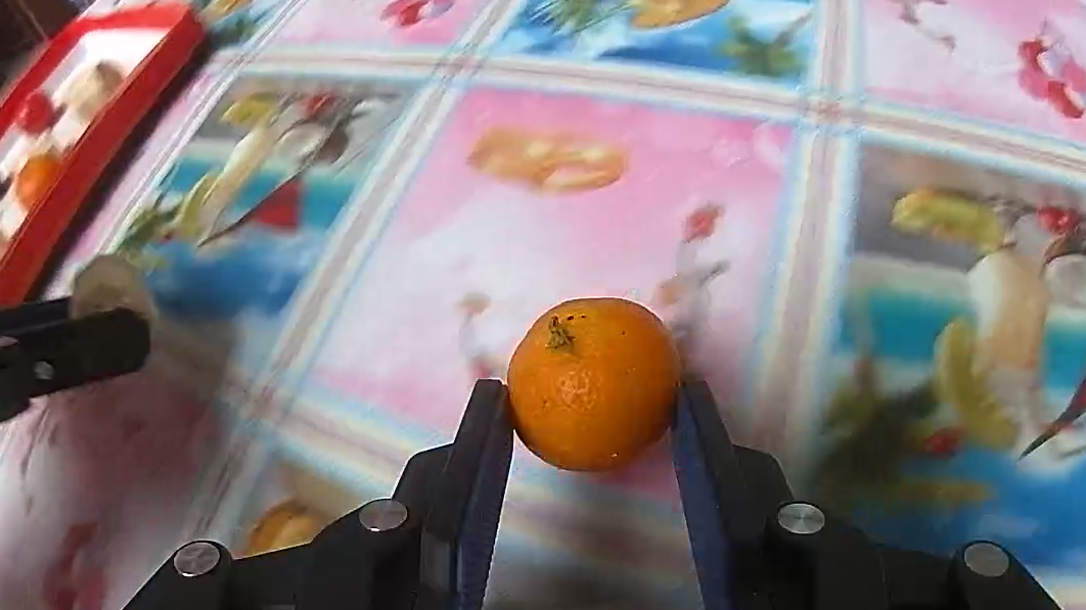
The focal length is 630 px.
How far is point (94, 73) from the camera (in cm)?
26.5
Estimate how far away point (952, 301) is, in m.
0.152
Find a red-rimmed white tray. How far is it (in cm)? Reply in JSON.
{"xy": [143, 34], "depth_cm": 32.2}
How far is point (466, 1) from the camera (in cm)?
27.2
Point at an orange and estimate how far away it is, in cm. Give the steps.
Location: (592, 380)
Edge pixels: (593, 298), (593, 470)
Apparent size = 470 - 298 = 172 px
Actual size ≈ 3.2 cm
Depth = focal length × actual size / apparent size = 630 × 3.2 / 172 = 11.7 cm
